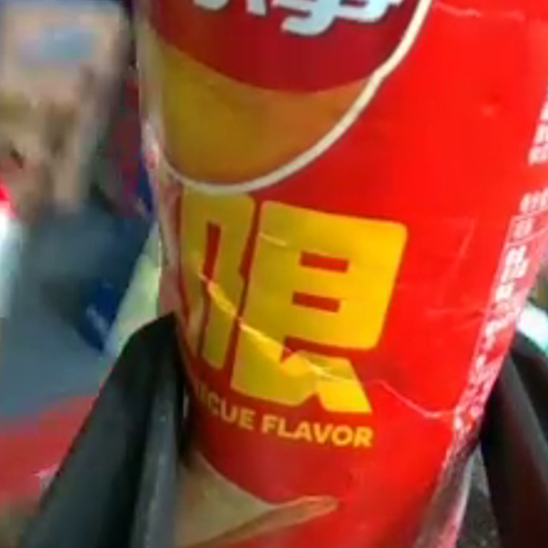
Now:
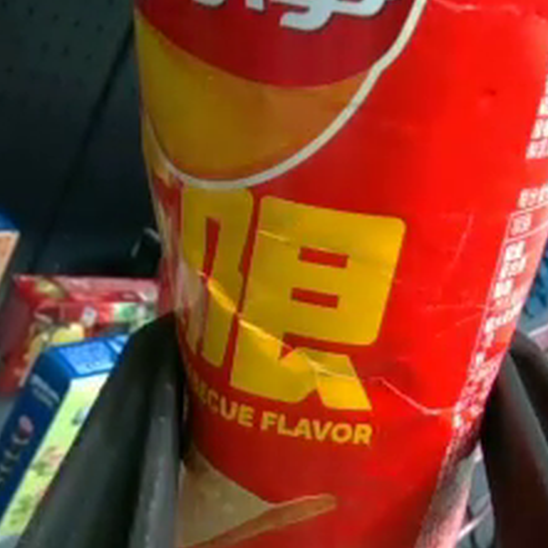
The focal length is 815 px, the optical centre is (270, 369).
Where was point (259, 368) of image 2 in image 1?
moved
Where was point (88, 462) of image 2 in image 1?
on the gripper
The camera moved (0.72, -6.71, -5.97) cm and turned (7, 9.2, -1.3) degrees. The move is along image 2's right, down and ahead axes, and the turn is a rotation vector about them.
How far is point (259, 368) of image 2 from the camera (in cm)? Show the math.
In image 1: it moved, so can't triangulate
Estimated depth ≈ 9.6 cm
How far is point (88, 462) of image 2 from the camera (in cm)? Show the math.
In image 1: it moves with the camera, so can't triangulate
Estimated depth ≈ 9.4 cm
